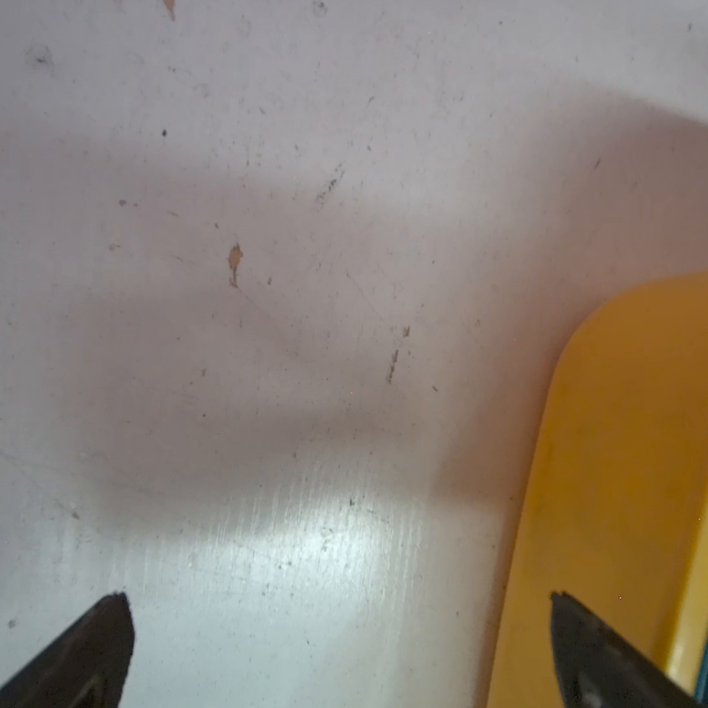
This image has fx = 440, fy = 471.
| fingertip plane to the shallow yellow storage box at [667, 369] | 2.6cm |
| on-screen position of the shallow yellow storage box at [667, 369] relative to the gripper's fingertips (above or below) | Above |
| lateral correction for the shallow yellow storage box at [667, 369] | Right |
